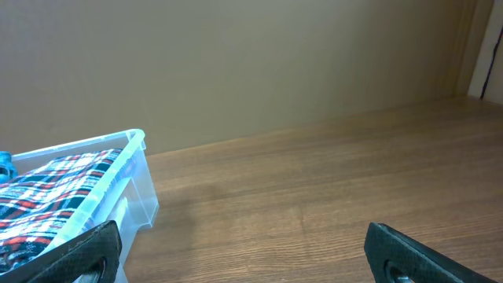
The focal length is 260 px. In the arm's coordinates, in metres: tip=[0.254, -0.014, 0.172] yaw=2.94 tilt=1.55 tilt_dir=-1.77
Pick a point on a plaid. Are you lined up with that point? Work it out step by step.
Plaid: pixel (42, 196)
Going straight down, the gripper lands: below the image
Offset right in the image ≈ -0.255 m
Offset up in the image ≈ 0.163 m
Image right, in the arm's axes = (cos(yaw), sin(yaw)) = (cos(2.94), sin(2.94)) = (-0.980, 0.200)
Image up, in the arm's axes = (-sin(yaw), cos(yaw)) = (-0.200, -0.980)
Move = offset right · image right + offset up · image up = -0.255 · (-0.980, 0.200) + 0.163 · (-0.200, -0.980) = (0.217, -0.211) m
Goal = tip + move = (0.254, -0.014) + (0.217, -0.211) = (0.471, -0.225) m
Distance to move = √(0.217² + (-0.211)²) = 0.303 m
Lined up (within 0.02 m)? 0.303 ≥ 0.02, so no
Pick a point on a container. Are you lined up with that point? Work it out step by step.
Container: pixel (121, 200)
Going straight down, the gripper lands: below the image
Offset right in the image ≈ -0.185 m
Offset up in the image ≈ 0.188 m
Image right, in the arm's axes = (cos(yaw), sin(yaw)) = (cos(2.94), sin(2.94)) = (-0.980, 0.200)
Image up, in the arm's axes = (-sin(yaw), cos(yaw)) = (-0.200, -0.980)
Move = offset right · image right + offset up · image up = -0.185 · (-0.980, 0.200) + 0.188 · (-0.200, -0.980) = (0.144, -0.221) m
Goal = tip + move = (0.254, -0.014) + (0.144, -0.221) = (0.398, -0.235) m
Distance to move = √(0.144² + (-0.221)²) = 0.264 m
Lined up (within 0.02 m)? 0.264 ≥ 0.02, so no
